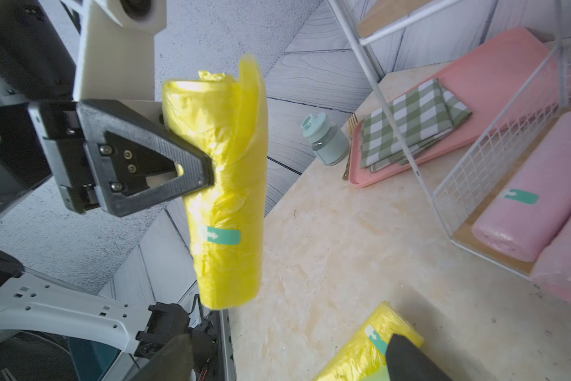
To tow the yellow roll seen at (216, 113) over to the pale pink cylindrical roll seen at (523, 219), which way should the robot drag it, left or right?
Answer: right
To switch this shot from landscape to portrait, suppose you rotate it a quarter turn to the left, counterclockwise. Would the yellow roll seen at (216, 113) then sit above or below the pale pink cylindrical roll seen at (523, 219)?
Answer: below
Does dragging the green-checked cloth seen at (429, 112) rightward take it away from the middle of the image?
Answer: yes
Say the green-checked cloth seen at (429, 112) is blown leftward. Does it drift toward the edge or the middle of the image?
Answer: the middle
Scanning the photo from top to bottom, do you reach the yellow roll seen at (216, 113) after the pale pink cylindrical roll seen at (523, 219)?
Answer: no
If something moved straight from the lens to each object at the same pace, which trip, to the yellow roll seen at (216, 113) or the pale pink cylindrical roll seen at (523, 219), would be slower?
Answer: the pale pink cylindrical roll
